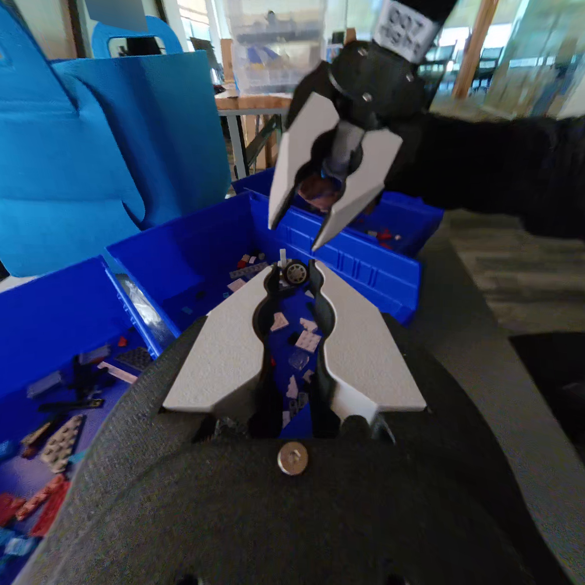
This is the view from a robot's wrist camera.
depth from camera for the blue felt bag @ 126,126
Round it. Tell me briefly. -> 26 cm from the camera.
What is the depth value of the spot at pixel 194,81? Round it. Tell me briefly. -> About 38 cm from the camera.
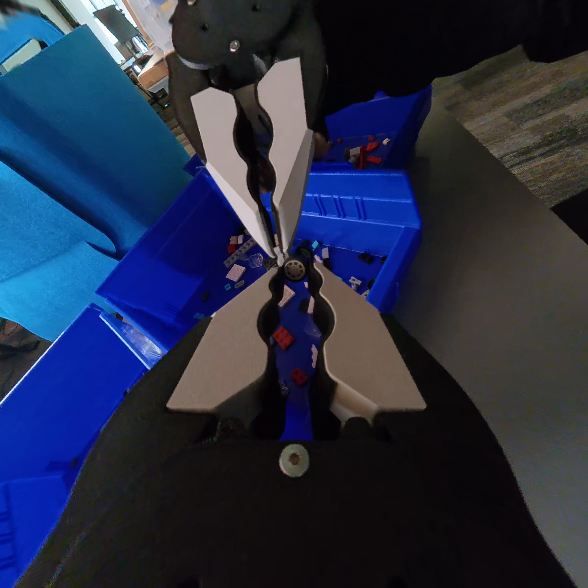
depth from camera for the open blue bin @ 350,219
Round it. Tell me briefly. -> 26 cm from the camera.
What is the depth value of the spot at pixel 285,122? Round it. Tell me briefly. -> About 13 cm from the camera.
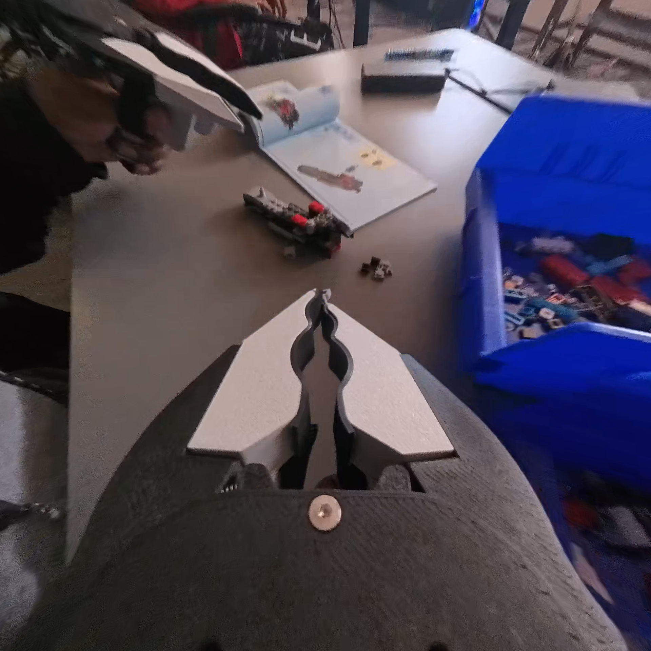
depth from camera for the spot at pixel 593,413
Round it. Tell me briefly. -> 11 cm from the camera.
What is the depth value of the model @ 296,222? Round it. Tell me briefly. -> About 25 cm from the camera.
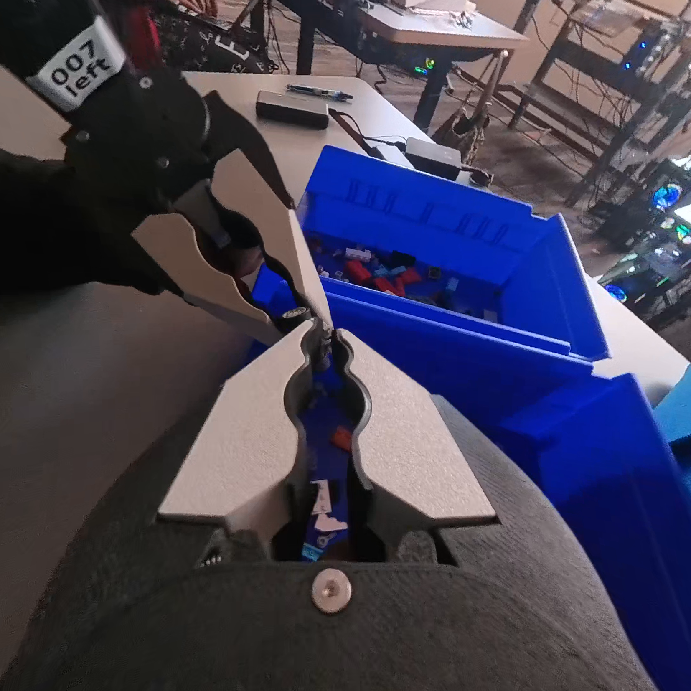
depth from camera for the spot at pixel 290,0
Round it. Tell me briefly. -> 152 cm from the camera.
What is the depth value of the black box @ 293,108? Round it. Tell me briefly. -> About 61 cm from the camera.
